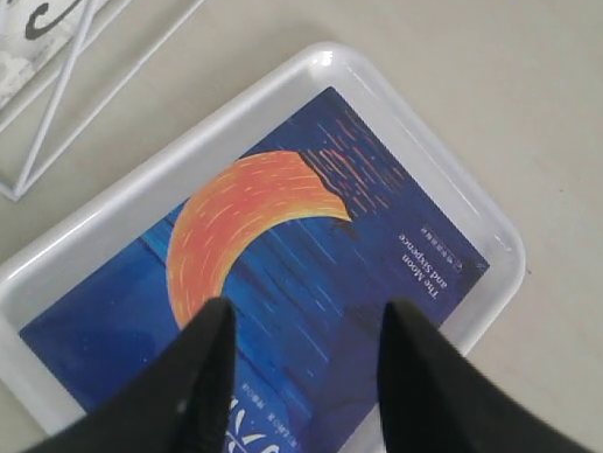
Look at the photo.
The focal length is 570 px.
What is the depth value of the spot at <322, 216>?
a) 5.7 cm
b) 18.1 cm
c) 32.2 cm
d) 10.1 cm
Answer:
c) 32.2 cm
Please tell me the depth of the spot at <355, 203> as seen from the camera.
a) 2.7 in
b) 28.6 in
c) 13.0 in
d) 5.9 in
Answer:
c) 13.0 in
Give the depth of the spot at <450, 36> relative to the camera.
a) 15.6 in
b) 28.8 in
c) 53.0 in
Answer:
a) 15.6 in
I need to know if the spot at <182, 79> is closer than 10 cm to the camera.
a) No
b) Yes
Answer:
a) No
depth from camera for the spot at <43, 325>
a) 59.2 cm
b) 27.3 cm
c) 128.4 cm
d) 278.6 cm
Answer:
b) 27.3 cm
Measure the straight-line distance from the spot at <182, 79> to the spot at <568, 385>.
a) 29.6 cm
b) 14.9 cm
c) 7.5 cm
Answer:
a) 29.6 cm
